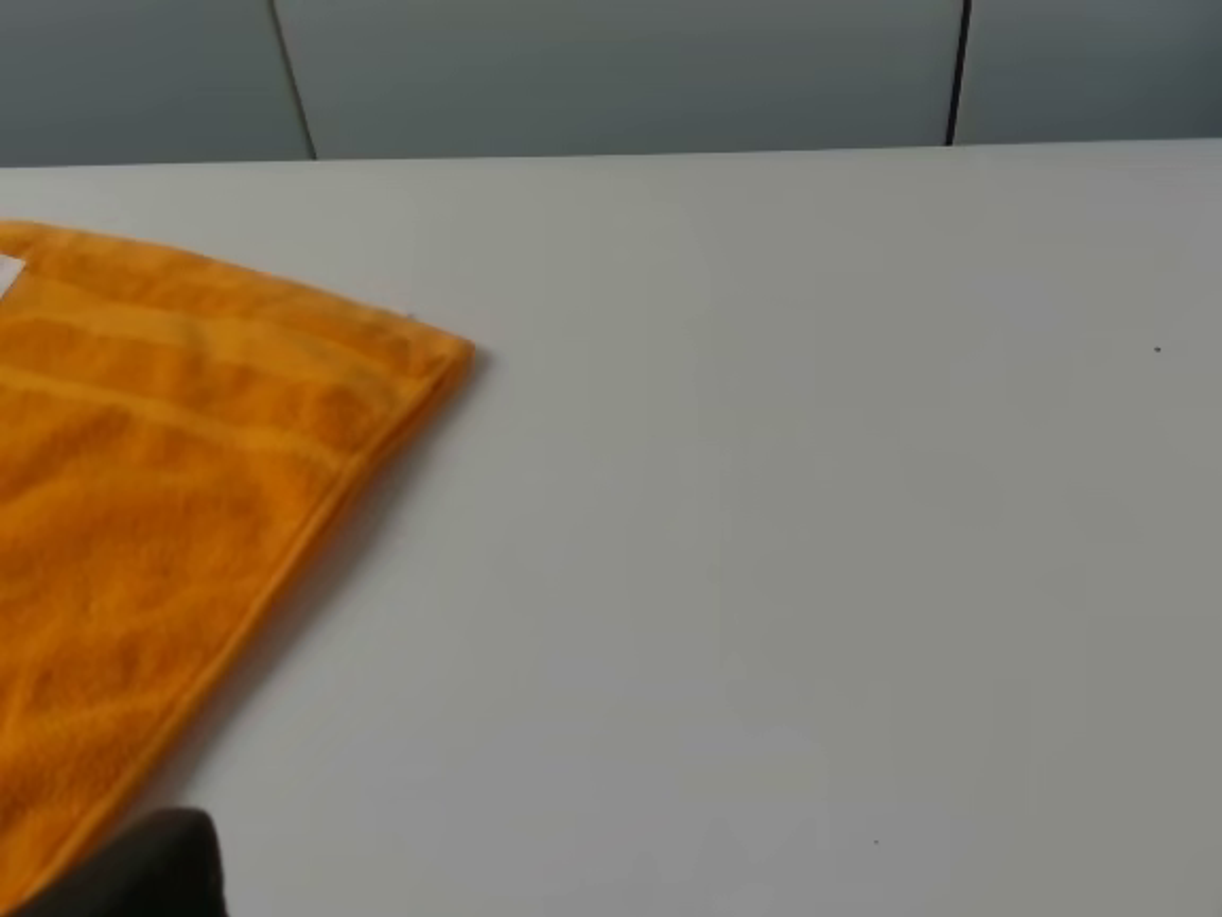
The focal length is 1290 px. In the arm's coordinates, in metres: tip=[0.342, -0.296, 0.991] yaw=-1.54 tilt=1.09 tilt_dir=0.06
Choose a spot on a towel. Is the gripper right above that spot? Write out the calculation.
Towel: at (200, 408)
Spot straight below the gripper: below the picture
Error right in the picture ≈ -0.195 m
Error up in the picture ≈ 0.310 m
Picture right, in the arm's axes = (cos(yaw), sin(yaw)) = (cos(-1.54), sin(-1.54)) = (0.031, -1.000)
Picture up, in the arm's axes = (-sin(yaw), cos(yaw)) = (1.000, 0.031)
Move = error right · picture right + error up · picture up = -0.195 · (0.031, -1.000) + 0.310 · (1.000, 0.031) = (0.304, 0.205) m
Target = tip + move = (0.342, -0.296) + (0.304, 0.205) = (0.646, -0.091) m
Distance to move = √(0.304² + 0.205²) = 0.367 m
Lined up (within 0.02 m)? 0.367 ≥ 0.02, so no
